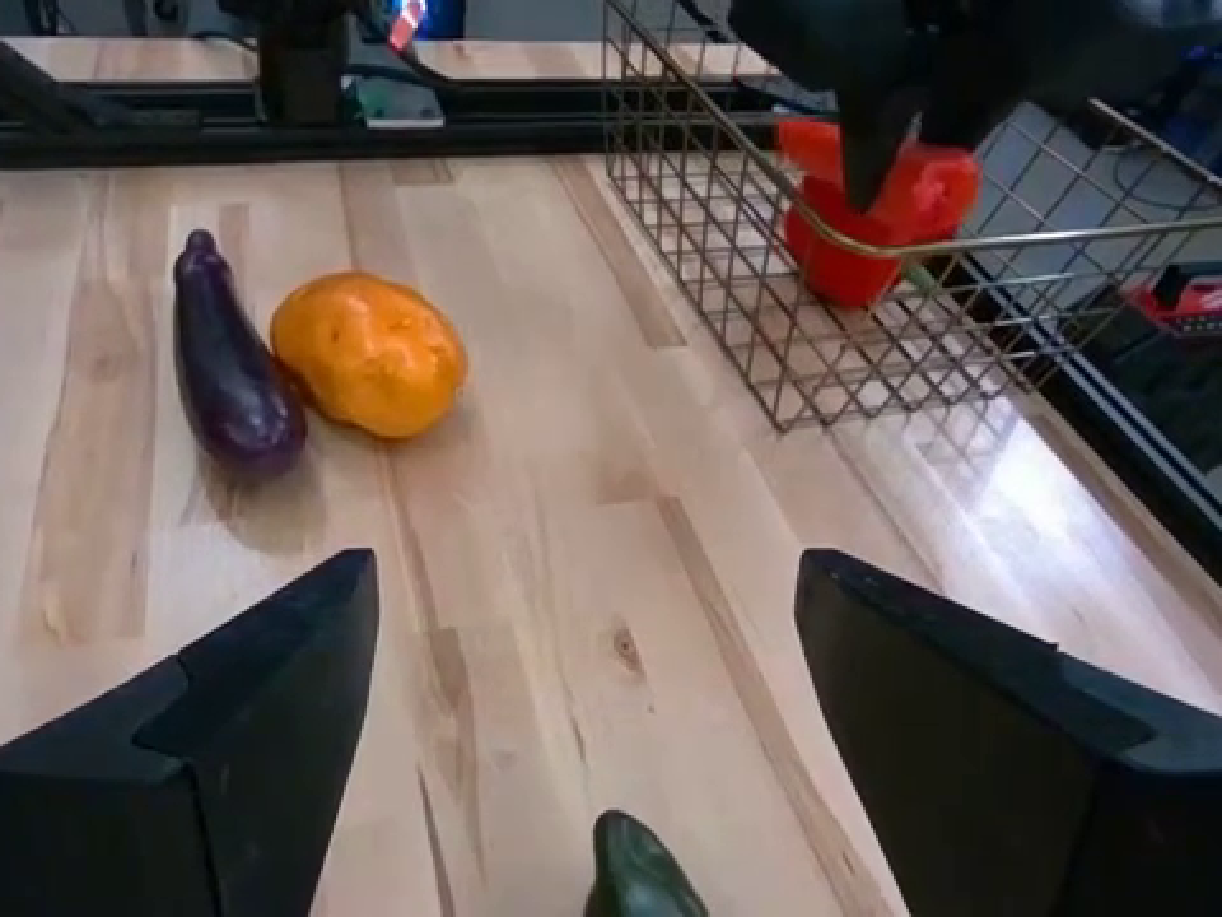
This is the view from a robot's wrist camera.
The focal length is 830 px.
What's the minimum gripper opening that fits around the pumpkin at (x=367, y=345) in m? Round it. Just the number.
0.08
